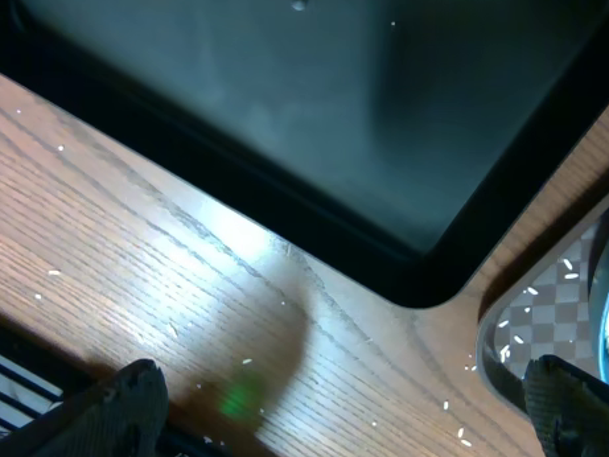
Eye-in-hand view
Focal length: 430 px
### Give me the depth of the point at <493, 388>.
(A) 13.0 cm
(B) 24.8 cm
(B) 24.8 cm

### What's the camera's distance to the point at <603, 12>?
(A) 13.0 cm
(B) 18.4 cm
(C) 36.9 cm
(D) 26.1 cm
(B) 18.4 cm

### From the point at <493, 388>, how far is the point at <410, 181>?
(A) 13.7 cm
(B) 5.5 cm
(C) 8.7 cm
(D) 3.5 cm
(A) 13.7 cm

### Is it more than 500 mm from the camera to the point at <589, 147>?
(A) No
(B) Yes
(A) No

